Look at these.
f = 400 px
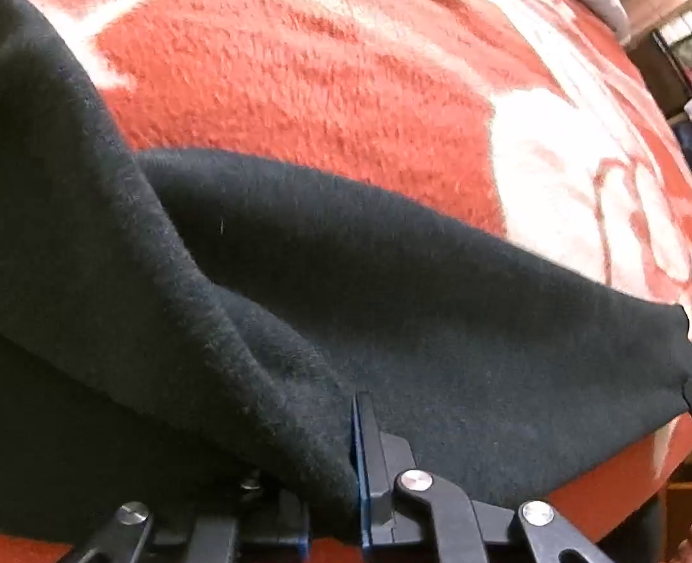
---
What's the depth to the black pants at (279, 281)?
About 6.3 inches.
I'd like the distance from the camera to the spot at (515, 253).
About 8.8 inches.
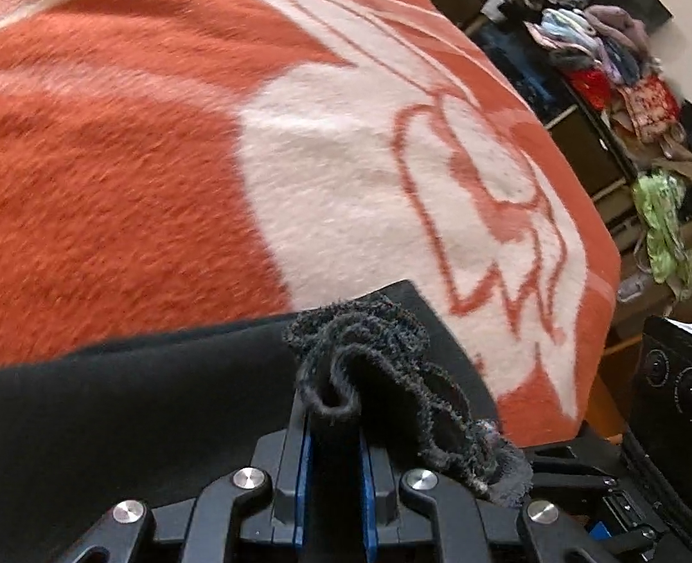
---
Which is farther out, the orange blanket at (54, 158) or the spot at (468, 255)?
The spot at (468, 255).
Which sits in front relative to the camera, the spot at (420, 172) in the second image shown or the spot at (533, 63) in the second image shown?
The spot at (420, 172) in the second image shown.
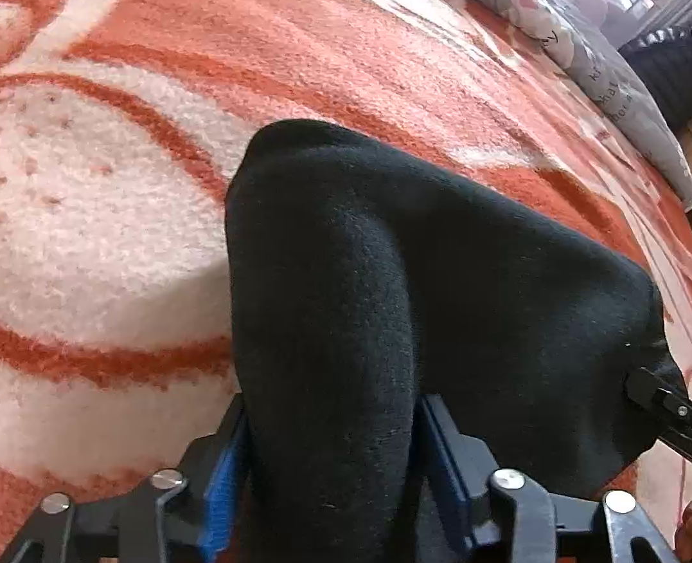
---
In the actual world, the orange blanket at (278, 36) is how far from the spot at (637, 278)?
About 11.6 inches.
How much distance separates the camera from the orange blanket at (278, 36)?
About 10.3 inches.
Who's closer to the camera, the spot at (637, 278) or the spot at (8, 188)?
The spot at (8, 188).
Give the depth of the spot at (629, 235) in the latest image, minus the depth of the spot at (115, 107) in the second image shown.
9.2 inches.
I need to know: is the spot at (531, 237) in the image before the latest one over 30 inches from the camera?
No.
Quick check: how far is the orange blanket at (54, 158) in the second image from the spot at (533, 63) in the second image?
About 80.0 inches.
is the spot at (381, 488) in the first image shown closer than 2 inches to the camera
No.
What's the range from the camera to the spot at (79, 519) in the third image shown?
About 2.3 inches.
